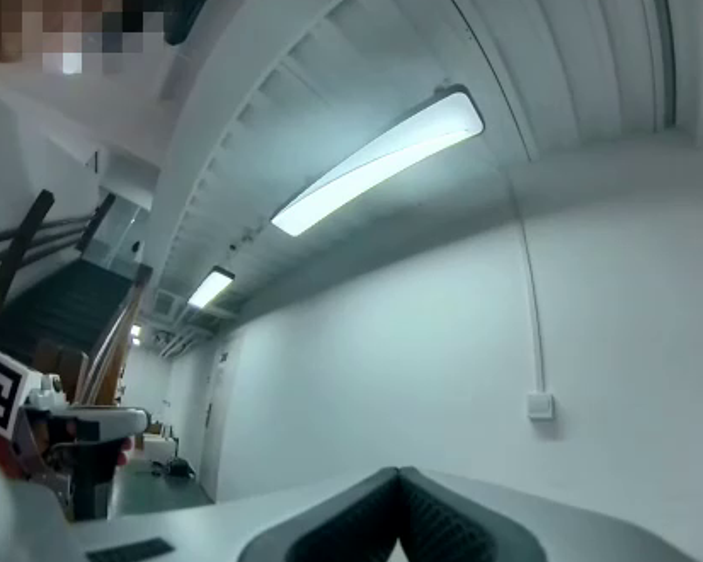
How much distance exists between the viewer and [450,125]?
2.977 feet

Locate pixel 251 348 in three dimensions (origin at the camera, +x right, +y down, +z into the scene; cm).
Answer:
(-120.6, 75.4, 292.4)

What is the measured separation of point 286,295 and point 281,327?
1.252 feet

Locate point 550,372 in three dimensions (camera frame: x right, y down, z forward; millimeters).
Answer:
(729, 307, 725)

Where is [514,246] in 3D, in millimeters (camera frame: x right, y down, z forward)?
(769, -198, 1097)

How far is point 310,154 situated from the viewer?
5.334ft

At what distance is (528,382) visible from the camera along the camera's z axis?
76.9 cm

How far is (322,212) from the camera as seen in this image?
148.0cm

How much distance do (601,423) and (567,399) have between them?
147 millimetres

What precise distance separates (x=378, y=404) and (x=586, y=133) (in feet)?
6.192

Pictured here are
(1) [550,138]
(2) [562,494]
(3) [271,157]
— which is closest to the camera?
(2) [562,494]

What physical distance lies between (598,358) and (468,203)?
43.80 inches

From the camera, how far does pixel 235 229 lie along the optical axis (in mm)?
2392

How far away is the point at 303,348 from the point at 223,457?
1874mm

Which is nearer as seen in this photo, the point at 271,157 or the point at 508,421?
the point at 508,421

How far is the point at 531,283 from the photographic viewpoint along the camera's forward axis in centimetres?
95.0

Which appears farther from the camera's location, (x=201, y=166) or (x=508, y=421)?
(x=201, y=166)

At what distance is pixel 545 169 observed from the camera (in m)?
1.165

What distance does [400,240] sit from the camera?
1.748 meters

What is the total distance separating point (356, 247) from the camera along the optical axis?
6.973 ft

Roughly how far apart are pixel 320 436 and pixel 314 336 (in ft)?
2.572

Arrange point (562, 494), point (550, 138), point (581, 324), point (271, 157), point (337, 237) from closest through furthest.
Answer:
point (562, 494) → point (581, 324) → point (550, 138) → point (271, 157) → point (337, 237)

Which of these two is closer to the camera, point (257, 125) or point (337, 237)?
point (257, 125)
